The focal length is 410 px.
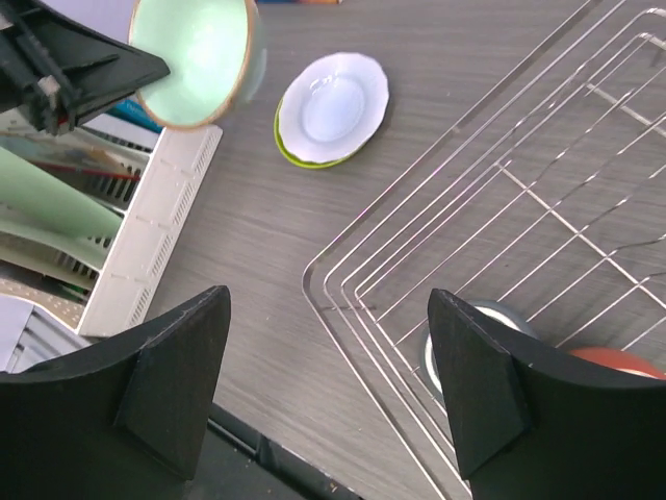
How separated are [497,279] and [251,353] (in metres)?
0.29

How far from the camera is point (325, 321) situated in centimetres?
45.4

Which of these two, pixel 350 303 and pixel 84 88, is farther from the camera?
pixel 350 303

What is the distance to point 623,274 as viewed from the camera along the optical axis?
351mm

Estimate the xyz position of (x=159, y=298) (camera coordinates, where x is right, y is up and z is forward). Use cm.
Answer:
(-24.7, -6.9, 57.4)

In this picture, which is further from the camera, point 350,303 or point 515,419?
point 350,303

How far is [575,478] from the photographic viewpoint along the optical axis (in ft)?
0.21

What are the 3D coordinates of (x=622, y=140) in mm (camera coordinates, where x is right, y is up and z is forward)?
(269, 102, 376)

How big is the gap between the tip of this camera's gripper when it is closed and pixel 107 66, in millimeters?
261

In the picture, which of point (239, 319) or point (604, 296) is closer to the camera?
point (604, 296)

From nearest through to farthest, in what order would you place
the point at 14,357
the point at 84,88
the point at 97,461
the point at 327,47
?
the point at 97,461, the point at 84,88, the point at 327,47, the point at 14,357

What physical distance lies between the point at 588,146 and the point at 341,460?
1.295 ft

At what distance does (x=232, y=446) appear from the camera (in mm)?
473

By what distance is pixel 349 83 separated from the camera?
1.644 feet

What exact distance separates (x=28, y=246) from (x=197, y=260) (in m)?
0.23

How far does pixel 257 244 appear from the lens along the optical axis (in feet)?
1.72

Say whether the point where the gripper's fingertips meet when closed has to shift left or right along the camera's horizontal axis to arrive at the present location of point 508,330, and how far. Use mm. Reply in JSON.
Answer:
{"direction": "right", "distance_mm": 46}

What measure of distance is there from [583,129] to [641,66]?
77mm

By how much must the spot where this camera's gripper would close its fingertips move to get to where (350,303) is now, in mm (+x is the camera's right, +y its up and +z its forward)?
(20, -42, 301)

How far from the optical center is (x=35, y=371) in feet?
0.23

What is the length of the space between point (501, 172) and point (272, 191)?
27.9cm

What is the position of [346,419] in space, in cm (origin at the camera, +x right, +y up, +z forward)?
(1.2, -17.7, 42.3)

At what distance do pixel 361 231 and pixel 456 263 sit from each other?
0.368 ft

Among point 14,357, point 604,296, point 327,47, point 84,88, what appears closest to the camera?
point 84,88

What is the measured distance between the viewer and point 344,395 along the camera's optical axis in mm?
430

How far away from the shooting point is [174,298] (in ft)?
1.85

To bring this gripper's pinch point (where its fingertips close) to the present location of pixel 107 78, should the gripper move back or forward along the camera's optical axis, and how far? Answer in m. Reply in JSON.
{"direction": "forward", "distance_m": 0.139}
